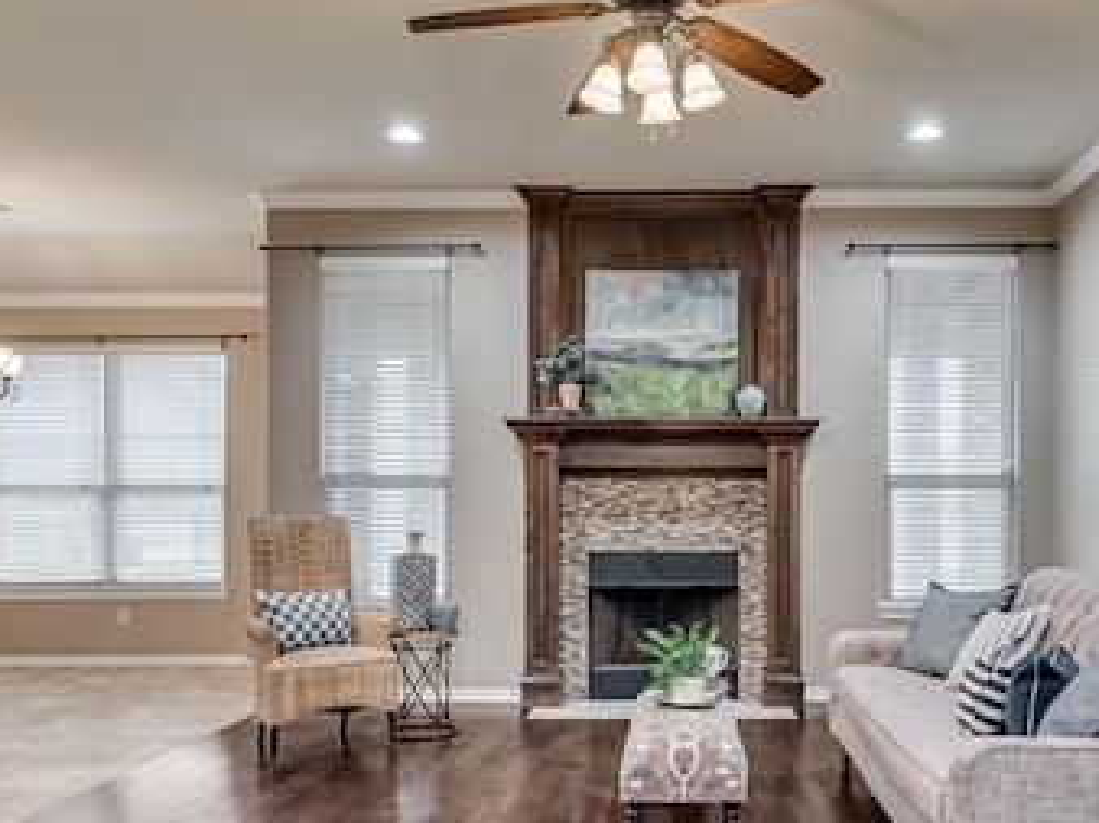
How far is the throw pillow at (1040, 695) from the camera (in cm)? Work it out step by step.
Edge pixels: (1065, 648), (1005, 733)
Real size ≈ 28.9 cm
Size in pixels = √((1065 - 1005)² + (733 - 648)²) = 104 px
Focal length ≈ 1000 px
Depth = focal length × real size / size in pixels = 1000 × 28.9 / 104 = 277.9 cm
